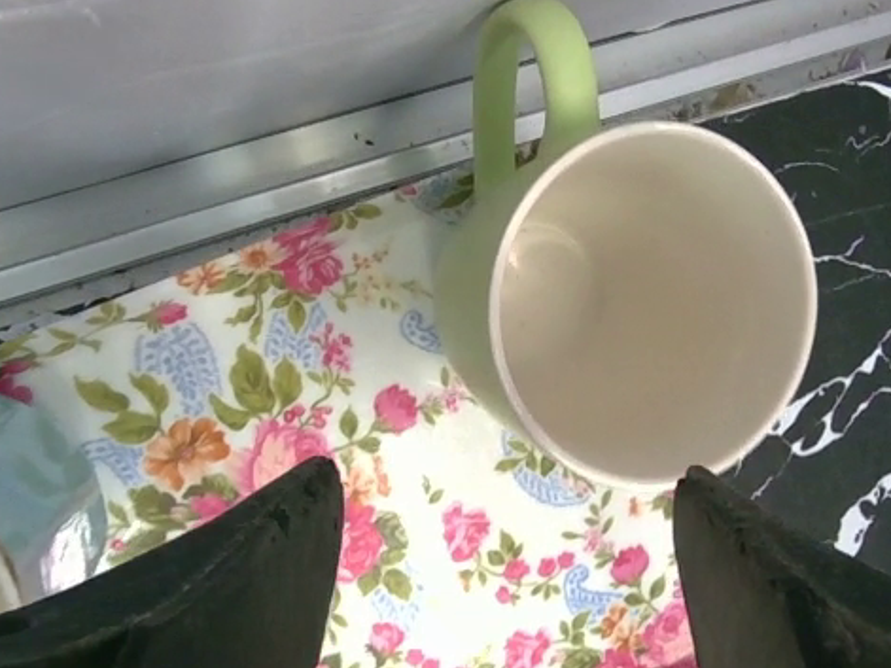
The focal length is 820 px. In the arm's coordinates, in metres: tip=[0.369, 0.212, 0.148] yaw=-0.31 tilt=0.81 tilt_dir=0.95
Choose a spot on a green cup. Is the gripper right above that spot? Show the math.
Green cup: pixel (623, 267)
Spot straight below the gripper: (390, 396)
Gap right in the image ~ 0.065 m
Gap up in the image ~ 0.042 m
Image right, in the arm's axes = (cos(yaw), sin(yaw)) = (cos(-0.31), sin(-0.31)) = (0.952, -0.305)
Image up, in the arm's axes = (-sin(yaw), cos(yaw)) = (0.305, 0.952)
Move = gap right * image right + gap up * image up = 0.065 * (0.952, -0.305) + 0.042 * (0.305, 0.952) = (0.075, 0.020) m
New position = tip + move = (0.369, 0.212) + (0.075, 0.020) = (0.444, 0.232) m
Distance to move = sqrt(0.075**2 + 0.020**2) = 0.078 m
Lined up (within 0.02 m)? 0.078 >= 0.02, so no
